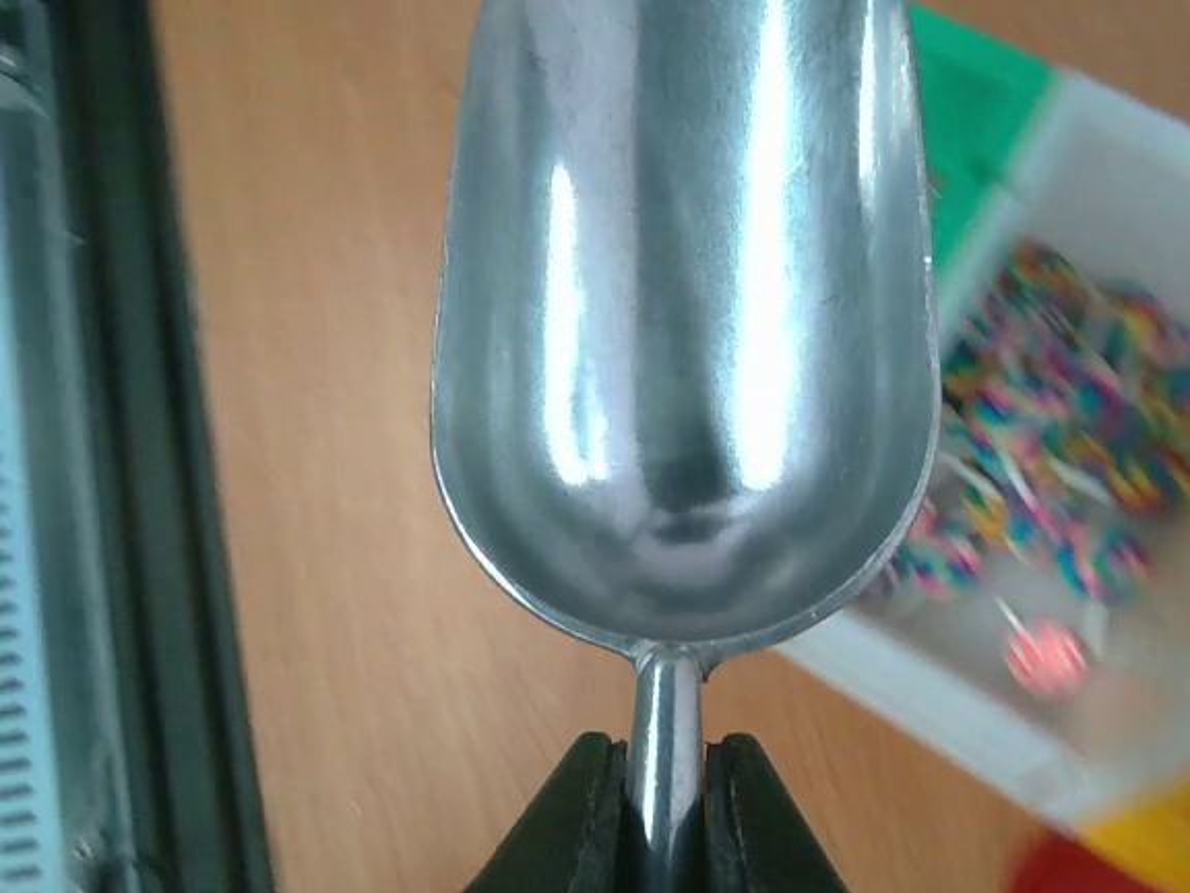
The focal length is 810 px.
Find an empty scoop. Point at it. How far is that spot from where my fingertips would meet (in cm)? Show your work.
Where the fingertips would meet: pixel (671, 781), depth ≈ 9.5 cm
Empty scoop: pixel (682, 352), depth ≈ 10.4 cm
Ahead = object depth - fingertip depth = 10.4 - 9.5 = 0.9 cm
Right of the fingertips ≈ 0.2 cm
Down from the fingertips ≈ -5.2 cm
Total distance = √(ahead² + right² + down²) = √(0.9² + 0.2² + (-5.2)²) = 5.3 cm
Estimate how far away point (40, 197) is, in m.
0.359
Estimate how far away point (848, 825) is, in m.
0.285
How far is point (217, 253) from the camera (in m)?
0.343
